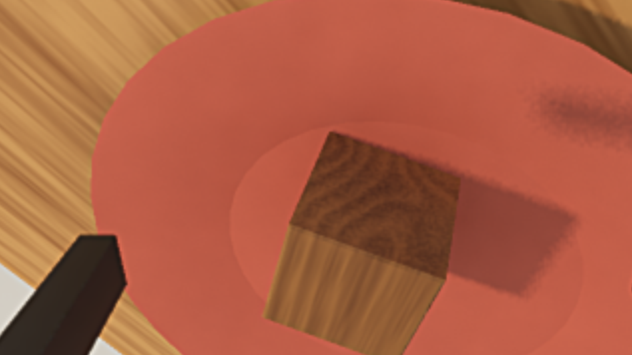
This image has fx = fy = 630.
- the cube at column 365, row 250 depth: 17.8 centimeters.
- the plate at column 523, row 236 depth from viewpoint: 22.0 centimeters.
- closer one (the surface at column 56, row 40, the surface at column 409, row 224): The surface at column 409, row 224.
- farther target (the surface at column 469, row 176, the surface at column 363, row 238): The surface at column 469, row 176.
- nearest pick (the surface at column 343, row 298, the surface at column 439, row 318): The surface at column 343, row 298.
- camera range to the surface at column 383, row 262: 17.8 centimeters.
